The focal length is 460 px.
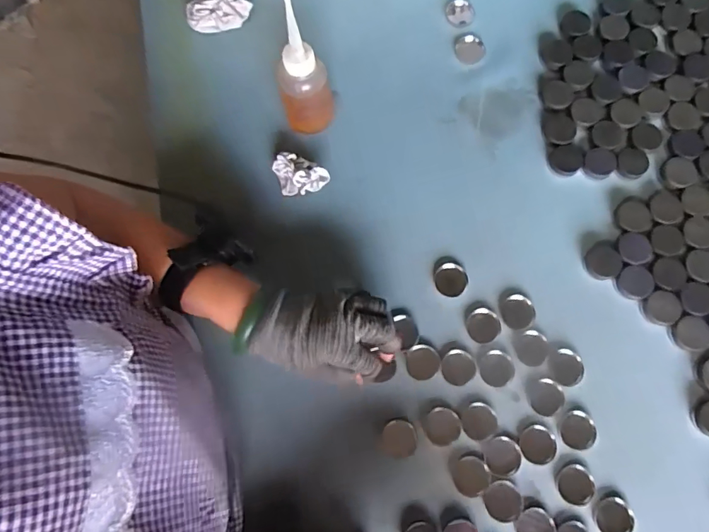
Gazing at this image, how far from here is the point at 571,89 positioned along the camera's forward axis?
503mm

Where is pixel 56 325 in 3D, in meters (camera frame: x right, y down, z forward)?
(-0.158, 0.032, 0.251)

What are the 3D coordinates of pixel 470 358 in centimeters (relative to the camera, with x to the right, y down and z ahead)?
(11.5, 9.0, 44.4)

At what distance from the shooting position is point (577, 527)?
0.40 meters

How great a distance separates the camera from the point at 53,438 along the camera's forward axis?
0.730 ft

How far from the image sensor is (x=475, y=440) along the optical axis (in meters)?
0.43

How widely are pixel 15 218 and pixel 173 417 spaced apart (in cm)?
14.0

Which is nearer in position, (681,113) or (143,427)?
(143,427)

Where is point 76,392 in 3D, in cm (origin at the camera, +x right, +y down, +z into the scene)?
(-14.2, 6.5, 24.2)

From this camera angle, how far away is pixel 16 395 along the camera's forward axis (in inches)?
8.61

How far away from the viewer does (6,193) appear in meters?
0.23

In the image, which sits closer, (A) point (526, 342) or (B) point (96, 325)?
(B) point (96, 325)

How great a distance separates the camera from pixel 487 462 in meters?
0.42

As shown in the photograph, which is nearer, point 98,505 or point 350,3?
point 98,505

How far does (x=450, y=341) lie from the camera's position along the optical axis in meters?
0.46

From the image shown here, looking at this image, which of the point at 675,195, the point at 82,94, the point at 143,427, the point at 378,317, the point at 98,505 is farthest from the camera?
the point at 82,94

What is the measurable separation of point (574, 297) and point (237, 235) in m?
0.34

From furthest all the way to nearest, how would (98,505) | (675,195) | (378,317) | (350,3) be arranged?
(350,3) → (675,195) → (378,317) → (98,505)

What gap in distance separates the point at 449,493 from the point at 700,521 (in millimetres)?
226

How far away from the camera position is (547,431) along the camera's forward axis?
42.3cm

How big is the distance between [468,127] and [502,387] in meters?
0.28

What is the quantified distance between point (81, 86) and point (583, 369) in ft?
4.68

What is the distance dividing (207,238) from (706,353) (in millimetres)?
485
